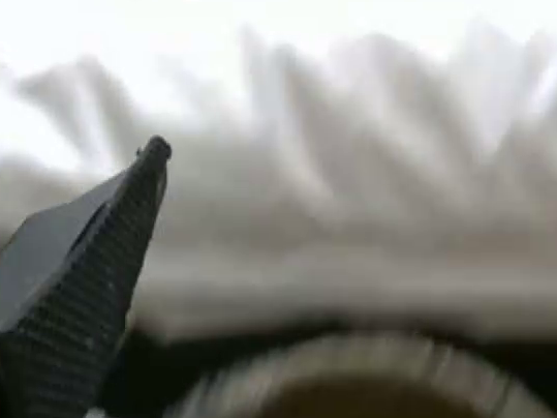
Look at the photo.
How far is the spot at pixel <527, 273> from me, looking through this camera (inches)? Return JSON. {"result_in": 14.4}
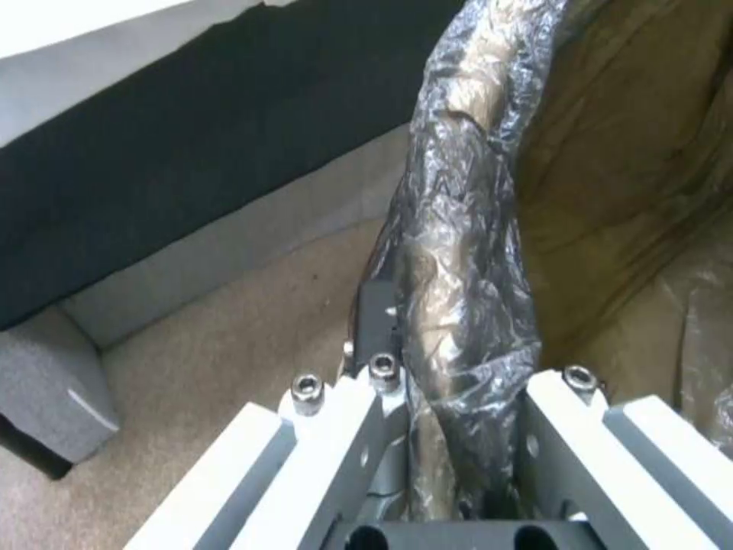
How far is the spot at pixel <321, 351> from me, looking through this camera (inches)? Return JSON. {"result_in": 19.5}
